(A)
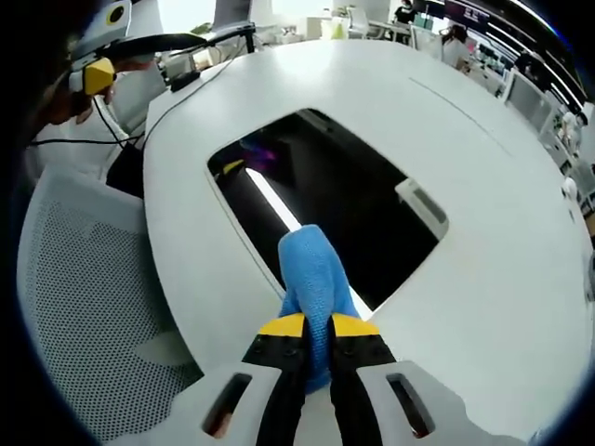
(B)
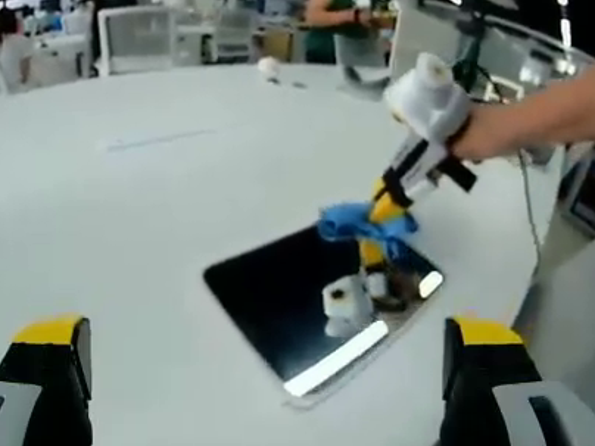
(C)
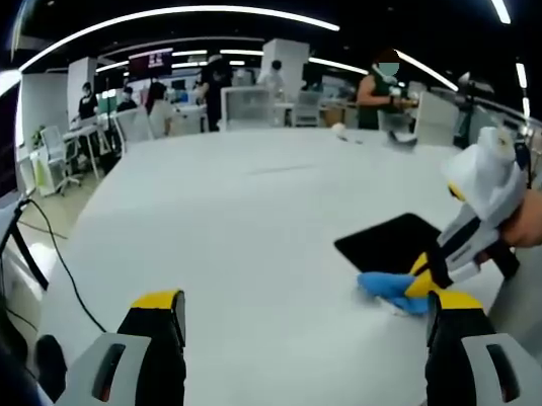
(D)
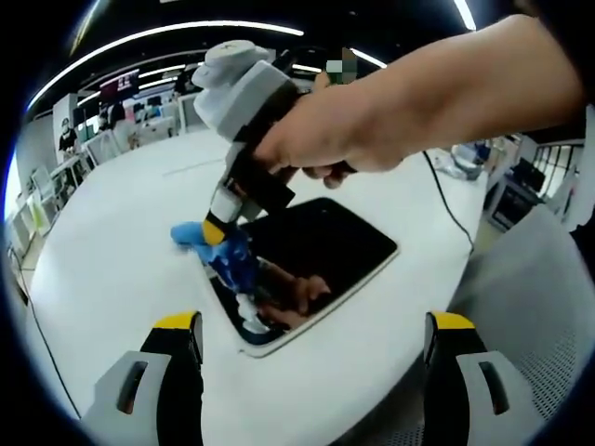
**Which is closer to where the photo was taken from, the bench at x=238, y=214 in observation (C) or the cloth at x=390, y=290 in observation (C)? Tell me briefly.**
I'd say the cloth.

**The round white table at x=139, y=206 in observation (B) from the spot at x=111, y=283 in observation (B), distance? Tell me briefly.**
It comes to 5.0 inches.

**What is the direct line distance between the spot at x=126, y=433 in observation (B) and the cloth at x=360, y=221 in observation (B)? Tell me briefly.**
approx 12.7 inches

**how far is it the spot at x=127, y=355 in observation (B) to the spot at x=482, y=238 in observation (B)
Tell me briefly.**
Estimated: 18.5 inches.

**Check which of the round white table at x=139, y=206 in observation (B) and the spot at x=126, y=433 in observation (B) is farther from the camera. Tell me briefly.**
The round white table at x=139, y=206 in observation (B) is farther.

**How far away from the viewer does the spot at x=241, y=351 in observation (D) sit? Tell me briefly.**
Somewhere near 5.4 inches.

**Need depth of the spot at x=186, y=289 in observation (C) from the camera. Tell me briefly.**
Roughly 9.6 inches from the viewpoint.

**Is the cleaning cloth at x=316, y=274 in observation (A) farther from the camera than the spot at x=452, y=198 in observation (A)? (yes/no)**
No.

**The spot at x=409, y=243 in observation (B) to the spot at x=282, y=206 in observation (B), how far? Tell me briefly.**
I'd say 6.7 inches.

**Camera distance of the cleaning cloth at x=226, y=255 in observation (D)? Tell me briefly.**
The depth is 7.0 inches.

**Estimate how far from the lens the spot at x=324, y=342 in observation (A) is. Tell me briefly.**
Estimated at 3.6 inches.

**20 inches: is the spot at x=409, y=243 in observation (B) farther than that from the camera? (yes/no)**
No.

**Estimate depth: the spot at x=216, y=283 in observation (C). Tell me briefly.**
I'd say 10.0 inches.

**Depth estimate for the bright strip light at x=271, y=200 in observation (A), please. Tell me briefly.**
Close to 6.7 inches.

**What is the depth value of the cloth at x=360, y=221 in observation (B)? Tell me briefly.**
14.7 inches.

